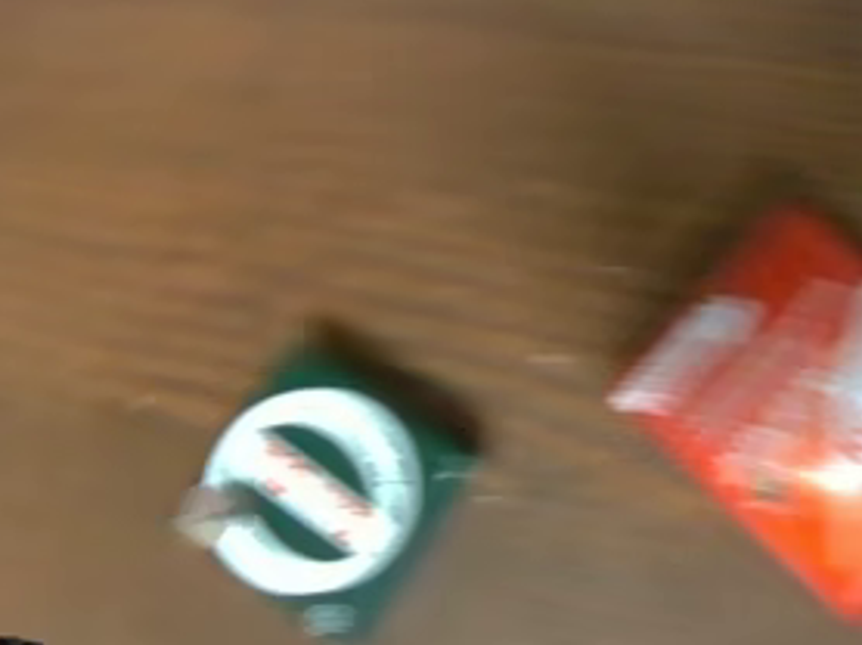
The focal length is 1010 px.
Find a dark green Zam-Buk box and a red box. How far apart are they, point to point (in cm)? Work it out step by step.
Dark green Zam-Buk box: at (339, 463), depth ≈ 28.1 cm
Red box: at (829, 404), depth ≈ 25.7 cm
Difference in the image plane ≈ 13.0 cm
Depth difference = 28.1 − 25.7 = 2.4 cm
Total distance = √(difference in the image plane² + depth difference²) = √(13.0² + 2.4²) = 13.2 cm
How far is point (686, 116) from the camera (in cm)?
31.1
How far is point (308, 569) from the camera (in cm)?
27.7
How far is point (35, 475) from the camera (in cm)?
32.6
